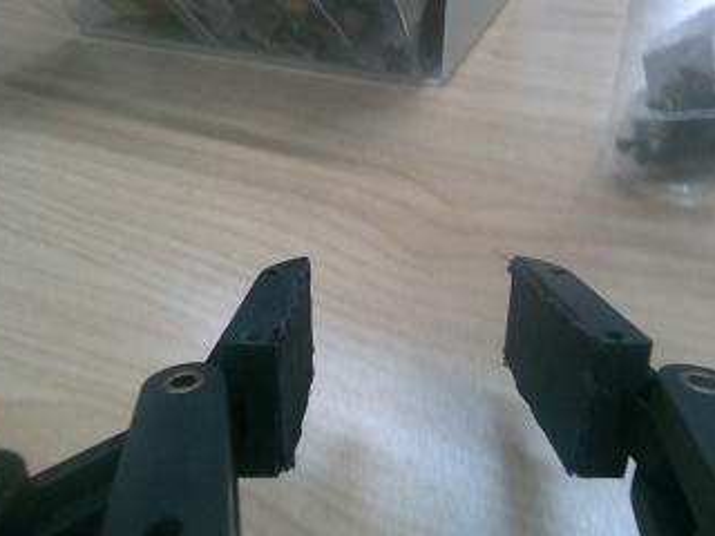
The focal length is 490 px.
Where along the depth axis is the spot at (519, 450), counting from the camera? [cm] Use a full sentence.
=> In camera coordinates, the spot at (519, 450) has a depth of 11.6 cm.
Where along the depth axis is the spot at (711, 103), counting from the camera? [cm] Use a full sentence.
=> In camera coordinates, the spot at (711, 103) has a depth of 13.3 cm.
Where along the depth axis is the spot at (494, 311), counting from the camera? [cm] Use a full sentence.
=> In camera coordinates, the spot at (494, 311) has a depth of 14.1 cm.
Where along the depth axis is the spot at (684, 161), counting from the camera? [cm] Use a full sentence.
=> In camera coordinates, the spot at (684, 161) has a depth of 14.9 cm.
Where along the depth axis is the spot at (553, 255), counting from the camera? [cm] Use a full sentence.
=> In camera coordinates, the spot at (553, 255) has a depth of 15.1 cm.
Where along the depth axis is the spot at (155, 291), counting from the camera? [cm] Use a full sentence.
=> In camera coordinates, the spot at (155, 291) has a depth of 16.6 cm.
